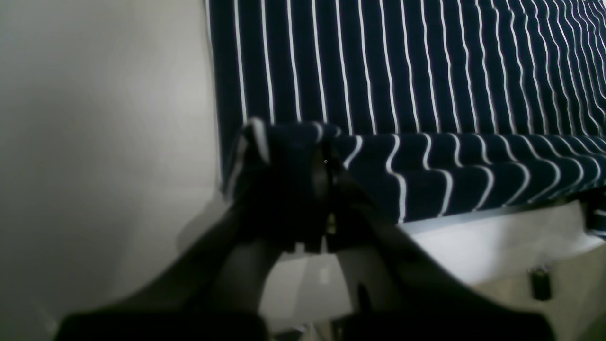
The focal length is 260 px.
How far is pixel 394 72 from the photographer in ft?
0.90

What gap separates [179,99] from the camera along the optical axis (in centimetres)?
23.4

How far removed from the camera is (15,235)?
0.20 m

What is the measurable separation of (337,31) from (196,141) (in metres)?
0.18

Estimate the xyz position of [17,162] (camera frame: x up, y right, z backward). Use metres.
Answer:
(0.009, -0.239, -0.207)

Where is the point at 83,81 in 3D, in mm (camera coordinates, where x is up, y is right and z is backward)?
(80, -196, -221)

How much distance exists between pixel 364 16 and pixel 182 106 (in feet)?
0.69

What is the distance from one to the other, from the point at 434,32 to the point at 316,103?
0.17 meters

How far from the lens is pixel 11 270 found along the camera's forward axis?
0.20m

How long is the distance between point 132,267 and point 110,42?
19.9cm

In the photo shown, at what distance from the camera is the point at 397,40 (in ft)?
0.92

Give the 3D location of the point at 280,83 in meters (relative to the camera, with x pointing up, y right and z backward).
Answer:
(0.088, -0.027, -0.251)

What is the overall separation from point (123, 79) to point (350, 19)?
22.8 centimetres

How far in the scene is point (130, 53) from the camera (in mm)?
231

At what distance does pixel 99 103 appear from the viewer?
22.2 cm

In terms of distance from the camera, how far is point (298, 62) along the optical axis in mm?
256

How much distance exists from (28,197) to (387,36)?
36.4cm

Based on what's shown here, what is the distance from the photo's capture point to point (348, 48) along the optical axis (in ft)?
0.88
